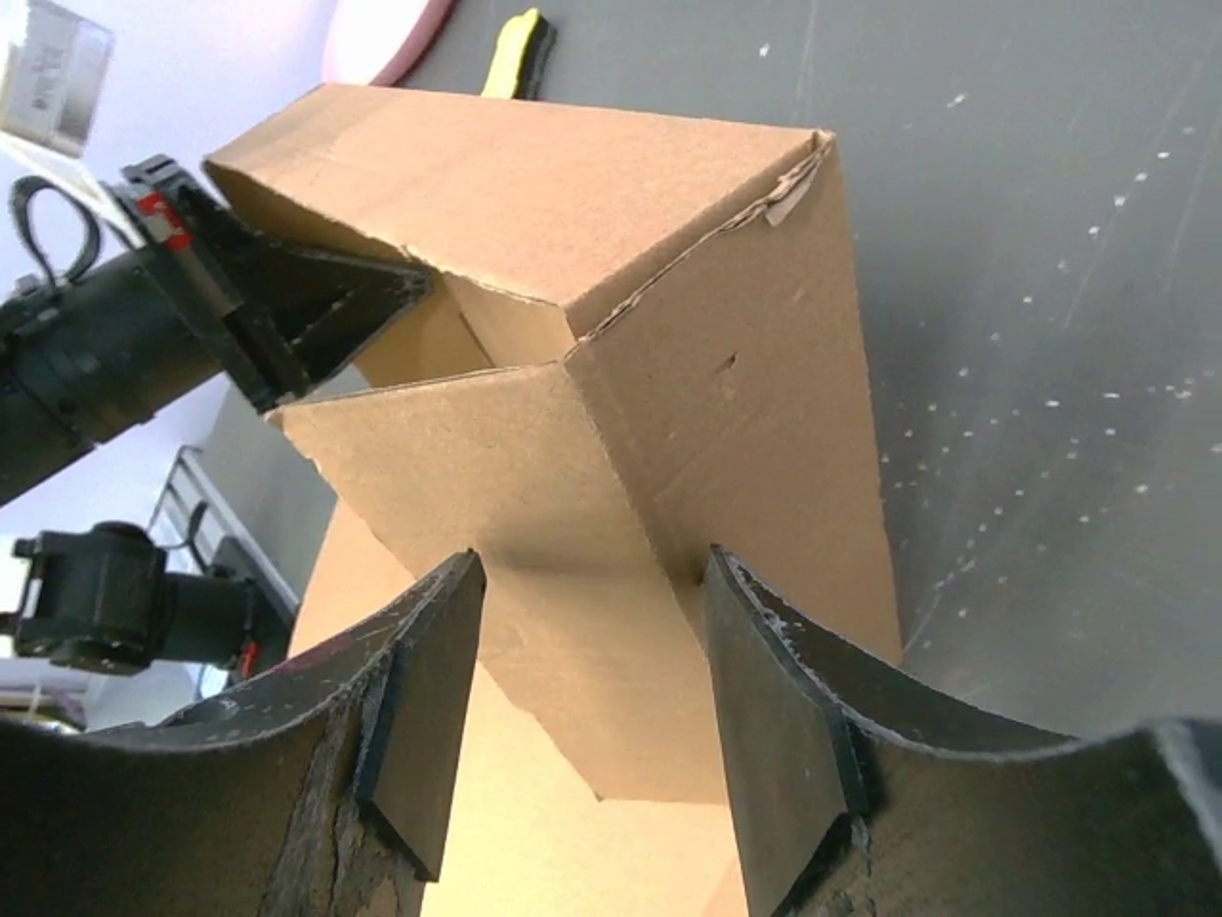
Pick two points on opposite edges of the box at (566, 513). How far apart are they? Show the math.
Real size ≈ 22.2 cm
Edge pixels: (516, 102), (602, 797)
Apparent size = √((602 − 516)² + (797 − 102)²) = 700 px
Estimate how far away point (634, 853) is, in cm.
29.4
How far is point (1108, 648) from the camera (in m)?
0.209
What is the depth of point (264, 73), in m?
0.708
